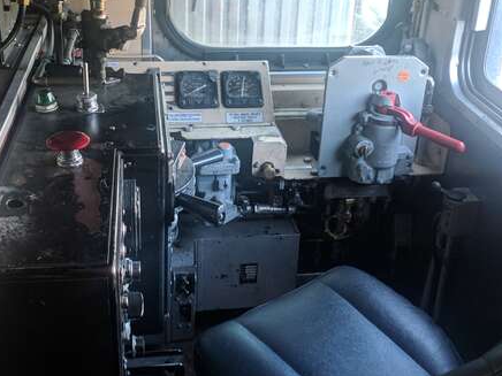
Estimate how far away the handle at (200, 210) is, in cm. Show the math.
Edge pixels: (175, 199), (225, 216)
Real span ≈ 13.3 cm
Apparent span = √((225 − 175)² + (216 − 199)²) = 53 px
Focal length ≈ 660 px
Distance from the camera = focal length × real span / apparent span = 660 × 13.3 / 53 = 165.6 cm
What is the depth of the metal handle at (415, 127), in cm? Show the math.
Edge pixels: (376, 91), (461, 152)
Real span ≈ 27.1 cm
Apparent span = √((461 − 376)² + (152 − 91)²) = 105 px
Distance from the camera = focal length × real span / apparent span = 660 × 27.1 / 105 = 170.3 cm
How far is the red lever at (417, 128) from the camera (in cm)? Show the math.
Edge pixels: (376, 91), (461, 152)
Real span ≈ 27.1 cm
Apparent span = √((461 − 376)² + (152 − 91)²) = 105 px
Distance from the camera = focal length × real span / apparent span = 660 × 27.1 / 105 = 170.3 cm
